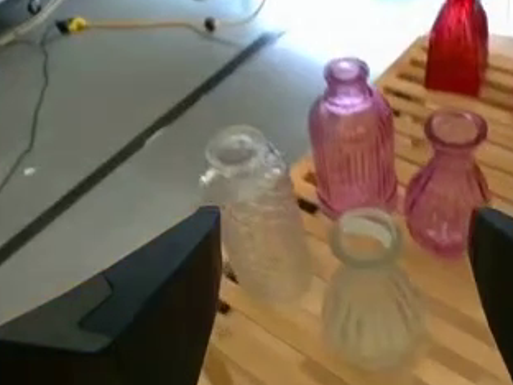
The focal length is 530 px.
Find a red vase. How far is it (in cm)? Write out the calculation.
Position in the image: (457, 58)
Edge pixels: (432, 27), (488, 34)
Apparent size = sqrt((488 - 432)**2 + (34 - 27)**2) = 56 px
Real size ~ 5.1 cm
Distance from the camera = focal length * real size / apparent size = 530 * 5.1 / 56 = 48.3 cm
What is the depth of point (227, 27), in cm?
268.5
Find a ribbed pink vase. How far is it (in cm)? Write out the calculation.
Position in the image: (351, 115)
Edge pixels: (311, 140), (392, 134)
Apparent size = sqrt((392 - 311)**2 + (140 - 134)**2) = 81 px
Real size ~ 5.6 cm
Distance from the camera = focal length * real size / apparent size = 530 * 5.6 / 81 = 36.6 cm
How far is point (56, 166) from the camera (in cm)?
205.9
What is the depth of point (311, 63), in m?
2.366
